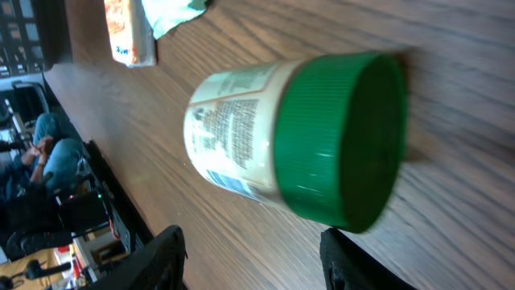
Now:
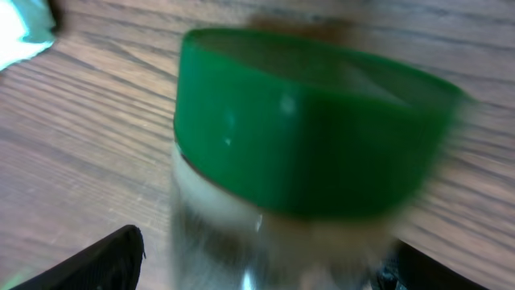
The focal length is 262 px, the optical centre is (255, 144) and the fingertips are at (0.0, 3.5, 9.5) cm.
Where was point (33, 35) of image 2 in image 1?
[193, 3]
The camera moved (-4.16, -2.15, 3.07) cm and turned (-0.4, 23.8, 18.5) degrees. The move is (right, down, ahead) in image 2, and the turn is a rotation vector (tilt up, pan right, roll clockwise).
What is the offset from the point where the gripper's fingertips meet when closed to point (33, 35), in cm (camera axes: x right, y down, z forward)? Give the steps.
Match in image 1: (193, 3)
Lens distortion: small, but the parallax is too slight for a reliable depth
Estimated depth: about 10.3 cm
Right of the camera = (x - centre x) * depth / focal length = (33 - 255) * 10.3 / 262 = -8.7 cm
Down from the camera = (y - centre y) * depth / focal length = (35 - 144) * 10.3 / 262 = -4.3 cm
Offset = (right, down, depth) - fingertips = (-8.7, -4.3, 10.3) - (0.0, 3.5, 9.5) = (-8.7, -7.8, 0.8) cm
Between the fingers? no
